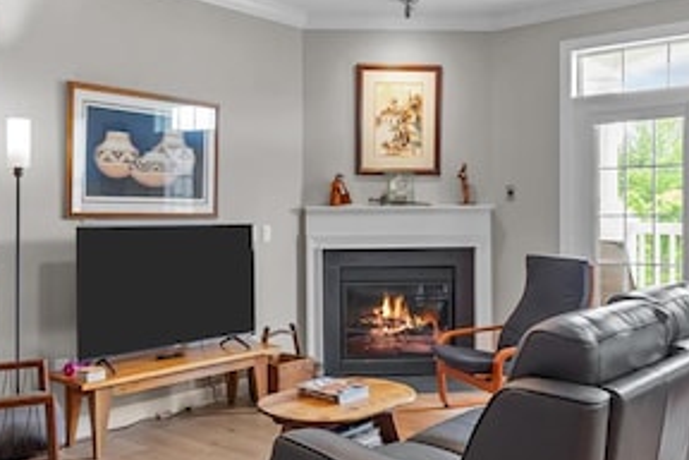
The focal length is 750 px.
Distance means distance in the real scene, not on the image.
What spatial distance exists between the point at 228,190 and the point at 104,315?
139cm

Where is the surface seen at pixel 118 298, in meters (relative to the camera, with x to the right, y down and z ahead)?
(-1.26, 0.37, 4.14)

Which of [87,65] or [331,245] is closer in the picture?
[87,65]

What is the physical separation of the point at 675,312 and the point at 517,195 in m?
3.49

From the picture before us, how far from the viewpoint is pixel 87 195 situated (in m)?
4.29

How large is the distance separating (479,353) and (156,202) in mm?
2232

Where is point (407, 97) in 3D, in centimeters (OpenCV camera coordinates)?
(48, -102, 572)

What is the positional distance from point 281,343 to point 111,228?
1.74 meters

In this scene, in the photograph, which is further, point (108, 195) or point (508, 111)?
point (508, 111)

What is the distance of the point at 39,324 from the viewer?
407 centimetres

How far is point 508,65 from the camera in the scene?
5.75 m

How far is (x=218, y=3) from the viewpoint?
5.02 meters

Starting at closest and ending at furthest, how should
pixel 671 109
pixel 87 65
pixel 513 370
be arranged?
pixel 513 370
pixel 87 65
pixel 671 109

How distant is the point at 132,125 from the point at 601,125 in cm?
322

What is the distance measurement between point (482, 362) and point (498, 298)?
1.30 meters

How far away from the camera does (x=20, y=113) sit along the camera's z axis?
3.96 meters

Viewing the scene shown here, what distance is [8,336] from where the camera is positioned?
393 centimetres

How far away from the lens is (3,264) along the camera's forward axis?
3890 millimetres

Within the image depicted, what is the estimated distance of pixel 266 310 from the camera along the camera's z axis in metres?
5.37

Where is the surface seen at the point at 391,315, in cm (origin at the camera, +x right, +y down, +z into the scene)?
(34, 63, 574)

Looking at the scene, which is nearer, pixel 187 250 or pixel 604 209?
pixel 187 250

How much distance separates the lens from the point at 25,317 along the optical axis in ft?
13.1

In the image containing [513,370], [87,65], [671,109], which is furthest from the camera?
[671,109]
